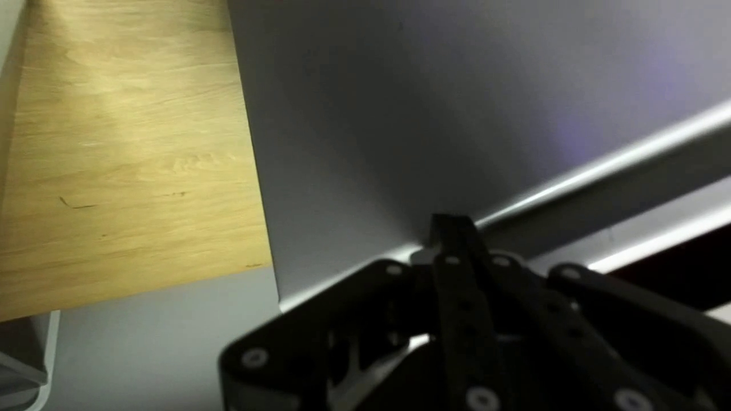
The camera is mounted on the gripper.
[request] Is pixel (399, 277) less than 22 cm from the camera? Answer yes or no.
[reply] yes
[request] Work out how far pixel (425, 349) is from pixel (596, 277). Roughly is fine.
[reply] 6 cm
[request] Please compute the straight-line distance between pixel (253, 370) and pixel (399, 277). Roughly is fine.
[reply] 5 cm
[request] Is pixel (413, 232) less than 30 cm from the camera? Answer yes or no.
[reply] yes
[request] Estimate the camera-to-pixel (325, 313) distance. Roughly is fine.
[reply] 11 cm
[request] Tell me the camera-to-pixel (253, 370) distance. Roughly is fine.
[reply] 9 cm
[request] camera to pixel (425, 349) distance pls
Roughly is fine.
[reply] 9 cm
